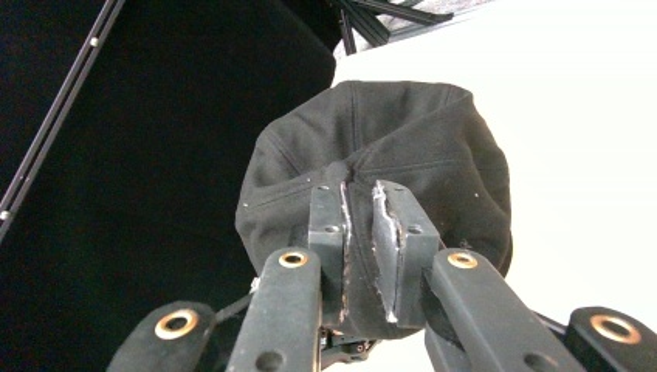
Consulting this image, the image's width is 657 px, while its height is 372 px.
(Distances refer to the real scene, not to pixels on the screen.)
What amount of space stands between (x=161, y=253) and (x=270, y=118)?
2.165ft

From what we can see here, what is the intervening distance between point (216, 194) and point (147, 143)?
0.298 metres

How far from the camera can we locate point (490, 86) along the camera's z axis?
18.24 inches

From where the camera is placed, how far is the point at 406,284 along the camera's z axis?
8.1cm

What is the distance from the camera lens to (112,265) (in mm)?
1071

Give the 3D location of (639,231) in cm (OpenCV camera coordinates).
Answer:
(27.5, 3.9, 29.4)

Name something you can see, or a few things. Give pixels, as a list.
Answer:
- cap [403,148]

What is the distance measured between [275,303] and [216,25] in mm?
1355

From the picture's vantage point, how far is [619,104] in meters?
0.344

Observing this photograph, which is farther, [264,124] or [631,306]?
[264,124]

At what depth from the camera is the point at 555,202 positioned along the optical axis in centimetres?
35.1

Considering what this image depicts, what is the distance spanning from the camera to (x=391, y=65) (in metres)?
0.632

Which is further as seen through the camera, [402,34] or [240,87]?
[402,34]

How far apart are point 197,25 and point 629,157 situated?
124.5cm

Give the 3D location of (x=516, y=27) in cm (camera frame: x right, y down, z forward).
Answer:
(26.7, -22.5, 47.0)

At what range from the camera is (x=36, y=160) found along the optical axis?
2.968 ft

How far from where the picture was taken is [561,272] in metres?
0.324

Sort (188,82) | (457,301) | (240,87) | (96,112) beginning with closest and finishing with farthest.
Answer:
(457,301)
(96,112)
(188,82)
(240,87)
